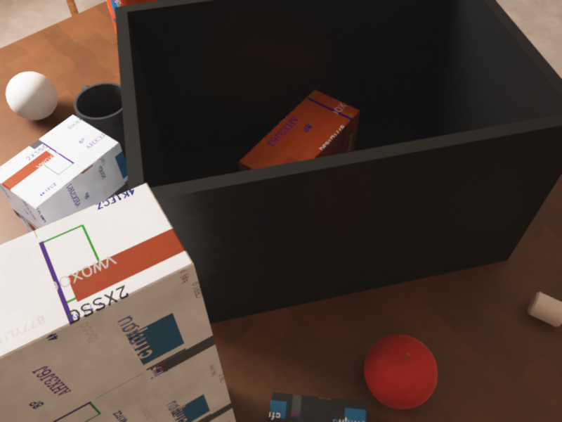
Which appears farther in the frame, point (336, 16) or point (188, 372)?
point (336, 16)

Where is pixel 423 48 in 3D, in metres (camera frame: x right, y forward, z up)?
(0.177, 0.664, 0.201)

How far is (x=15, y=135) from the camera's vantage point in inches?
29.31

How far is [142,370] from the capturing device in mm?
308

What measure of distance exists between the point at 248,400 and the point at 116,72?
0.549 meters

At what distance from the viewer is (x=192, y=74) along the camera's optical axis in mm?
615

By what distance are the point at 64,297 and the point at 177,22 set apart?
15.47 inches

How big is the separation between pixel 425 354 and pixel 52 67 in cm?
69.5

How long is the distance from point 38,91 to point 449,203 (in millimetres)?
554

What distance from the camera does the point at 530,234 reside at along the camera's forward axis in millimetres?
637

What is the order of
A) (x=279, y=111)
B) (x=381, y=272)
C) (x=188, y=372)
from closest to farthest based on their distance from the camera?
(x=188, y=372) < (x=381, y=272) < (x=279, y=111)

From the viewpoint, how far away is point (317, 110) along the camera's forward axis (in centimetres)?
63.4

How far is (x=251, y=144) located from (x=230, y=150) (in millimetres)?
31

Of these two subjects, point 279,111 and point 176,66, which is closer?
point 176,66

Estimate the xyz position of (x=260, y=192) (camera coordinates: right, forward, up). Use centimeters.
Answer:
(-1.6, 41.5, 1.4)

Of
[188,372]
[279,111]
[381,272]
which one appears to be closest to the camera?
[188,372]

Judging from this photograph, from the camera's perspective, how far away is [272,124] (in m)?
0.708

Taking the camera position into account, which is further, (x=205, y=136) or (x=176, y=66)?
(x=205, y=136)

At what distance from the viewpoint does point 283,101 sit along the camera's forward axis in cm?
68.0

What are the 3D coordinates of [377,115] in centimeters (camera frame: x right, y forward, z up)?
(13.4, 74.0, 13.2)

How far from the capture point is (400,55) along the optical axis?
2.178ft

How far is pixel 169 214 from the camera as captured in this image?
0.411m

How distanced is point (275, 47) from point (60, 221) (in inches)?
15.90
